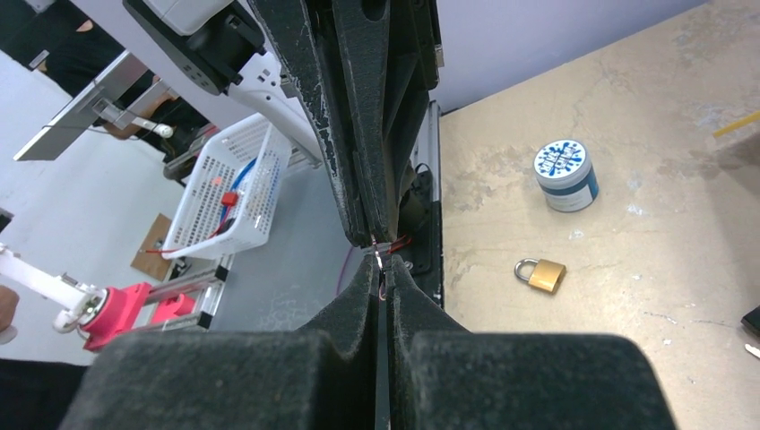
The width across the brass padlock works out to 3.5 cm.
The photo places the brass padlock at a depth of 45.4 cm.
